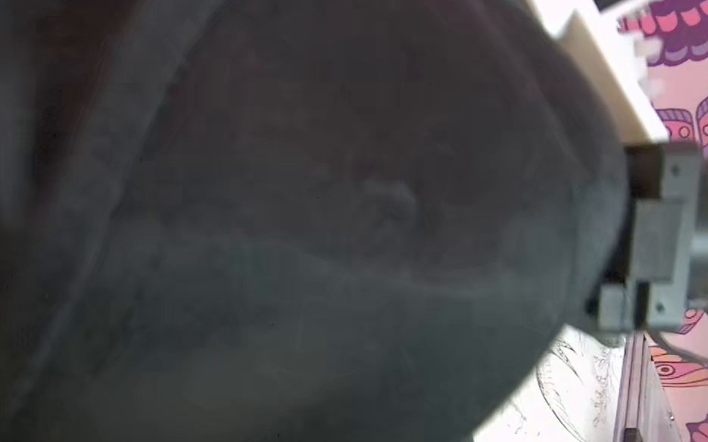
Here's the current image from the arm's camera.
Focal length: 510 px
Depth reading at the spot at column 706, row 231 in m?
0.230
Depth reading at the spot at column 670, row 437 in m?
0.677
Depth reading at the spot at column 650, row 361 in m?
0.697
Depth reading at the spot at column 596, row 32 in m?
0.229
Depth reading at the spot at column 665, row 58 in m?
0.626
Depth reading at the spot at column 597, row 393 in m?
0.490
